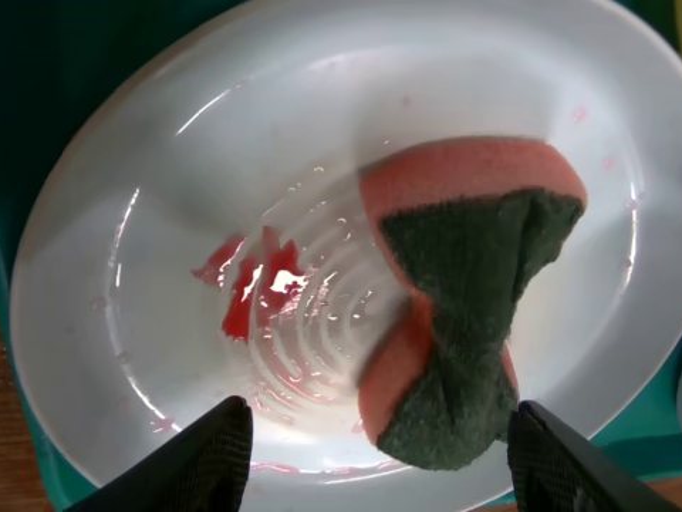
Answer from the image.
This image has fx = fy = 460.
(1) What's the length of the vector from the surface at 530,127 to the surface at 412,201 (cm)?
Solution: about 4.6 cm
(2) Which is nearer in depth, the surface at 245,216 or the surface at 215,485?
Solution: the surface at 215,485
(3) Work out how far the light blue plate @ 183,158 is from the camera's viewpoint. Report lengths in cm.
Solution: about 10.8 cm
